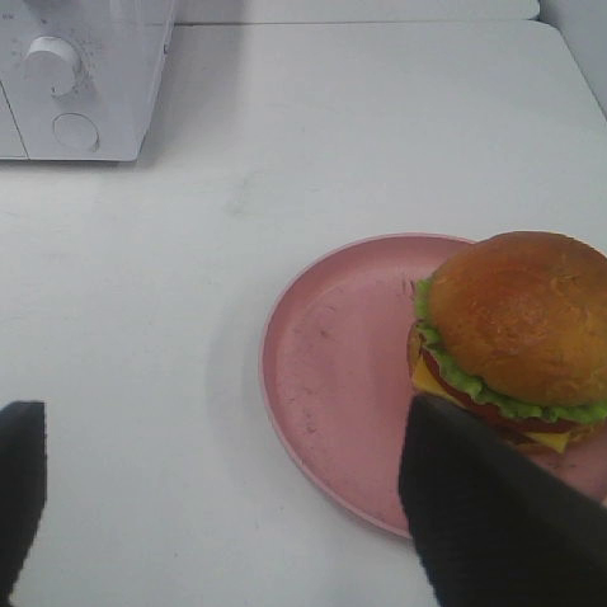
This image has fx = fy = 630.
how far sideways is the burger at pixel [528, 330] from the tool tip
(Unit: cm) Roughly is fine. Just about 15 centimeters to the right.
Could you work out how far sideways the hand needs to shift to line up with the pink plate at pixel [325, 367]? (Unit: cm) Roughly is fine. It's 7 centimeters to the right.
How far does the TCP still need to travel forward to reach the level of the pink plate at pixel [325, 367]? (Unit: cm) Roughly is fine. The pink plate at pixel [325, 367] is 25 centimeters ahead.
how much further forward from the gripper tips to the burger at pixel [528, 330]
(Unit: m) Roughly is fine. About 0.17 meters, forward only.
